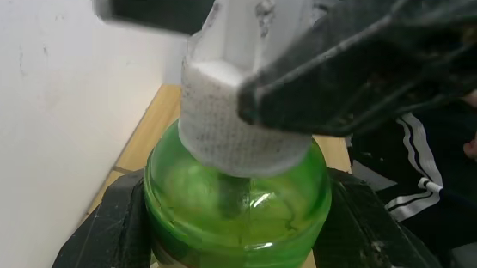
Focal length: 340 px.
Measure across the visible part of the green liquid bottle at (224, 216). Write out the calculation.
Real size ≈ 3.6 cm
Opposite edges: (146, 206), (321, 230)
Size in the image = √((321 − 146)² + (230 − 206)²) = 177 px
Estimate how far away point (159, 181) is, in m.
0.068
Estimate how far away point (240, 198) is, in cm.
6.2
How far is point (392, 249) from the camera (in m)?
0.059
